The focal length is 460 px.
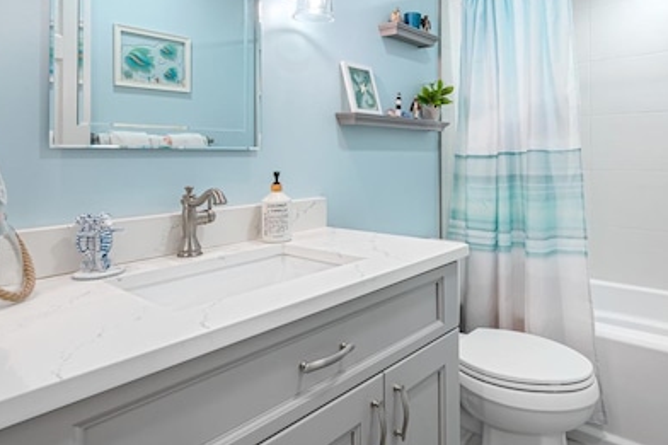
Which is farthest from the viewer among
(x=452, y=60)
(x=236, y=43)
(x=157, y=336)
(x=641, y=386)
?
(x=452, y=60)

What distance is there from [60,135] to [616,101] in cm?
252

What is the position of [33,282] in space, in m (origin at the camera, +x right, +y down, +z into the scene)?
(-0.53, 0.10, 0.91)

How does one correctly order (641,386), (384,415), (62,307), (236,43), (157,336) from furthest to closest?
(641,386), (236,43), (384,415), (62,307), (157,336)

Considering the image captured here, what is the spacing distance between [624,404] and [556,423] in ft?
1.74

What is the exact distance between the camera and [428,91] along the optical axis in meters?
1.90

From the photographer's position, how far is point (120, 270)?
1102mm

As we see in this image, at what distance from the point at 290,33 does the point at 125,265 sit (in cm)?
84

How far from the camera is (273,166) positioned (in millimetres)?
1468

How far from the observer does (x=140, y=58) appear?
1.18 meters

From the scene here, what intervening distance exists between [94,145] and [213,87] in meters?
0.35

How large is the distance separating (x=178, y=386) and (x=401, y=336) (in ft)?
1.72

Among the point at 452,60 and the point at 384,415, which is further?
the point at 452,60

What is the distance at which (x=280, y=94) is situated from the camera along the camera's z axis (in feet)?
4.77

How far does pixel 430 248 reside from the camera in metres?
1.20

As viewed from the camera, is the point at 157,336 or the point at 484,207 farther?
the point at 484,207

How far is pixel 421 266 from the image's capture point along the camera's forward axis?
3.54 ft

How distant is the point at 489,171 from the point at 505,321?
25.8 inches

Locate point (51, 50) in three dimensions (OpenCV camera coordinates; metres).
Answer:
(-0.61, -0.38, 1.05)

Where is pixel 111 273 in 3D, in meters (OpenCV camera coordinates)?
(-0.47, 0.10, 1.07)

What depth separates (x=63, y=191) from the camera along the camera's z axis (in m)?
1.10

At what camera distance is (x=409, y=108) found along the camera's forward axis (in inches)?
76.2

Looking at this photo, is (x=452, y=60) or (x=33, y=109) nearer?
(x=33, y=109)
